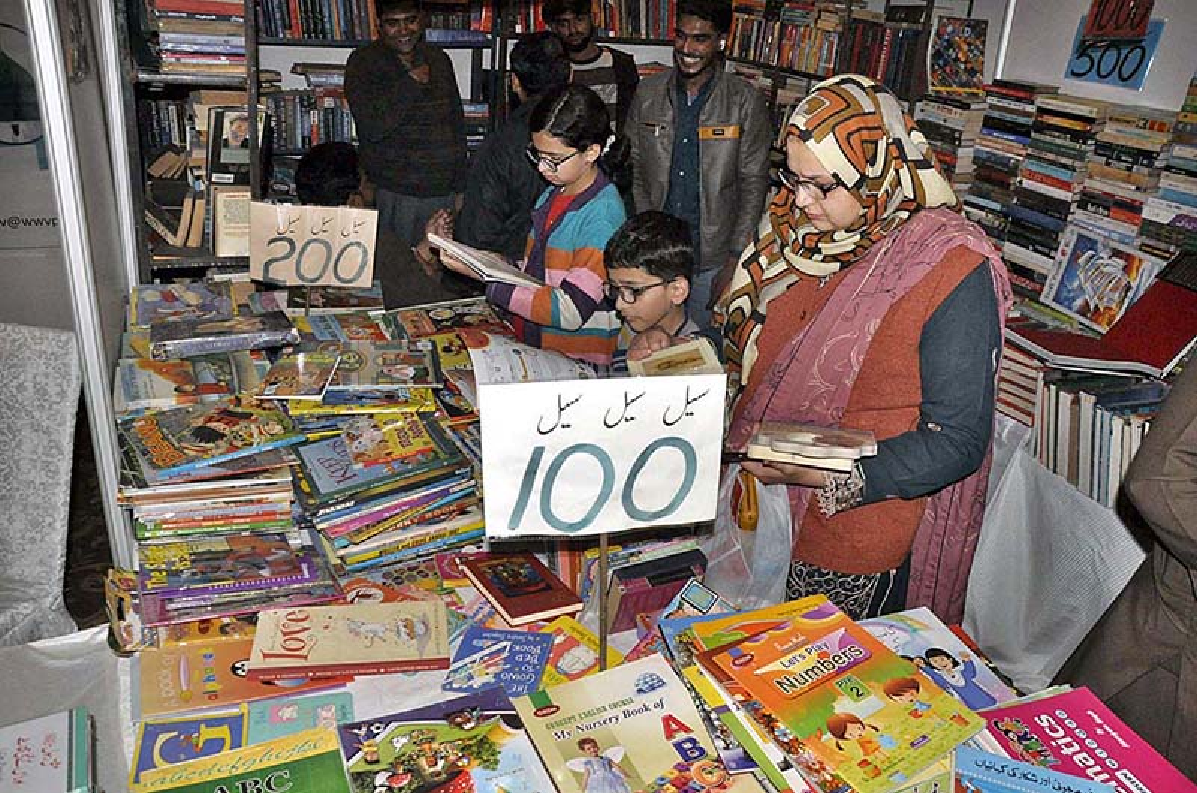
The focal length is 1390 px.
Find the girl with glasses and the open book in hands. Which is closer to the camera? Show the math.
Girl with glasses: pixel (567, 229), depth: about 285.4 cm
Open book in hands: pixel (810, 445), depth: about 200.9 cm
Compare the depths: 200.9 < 285.4
Closer: open book in hands
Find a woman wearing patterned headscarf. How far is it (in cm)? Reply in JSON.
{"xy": [871, 353], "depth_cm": 212.1}
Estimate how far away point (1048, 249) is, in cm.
338.6
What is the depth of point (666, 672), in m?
1.89
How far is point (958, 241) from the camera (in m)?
2.03
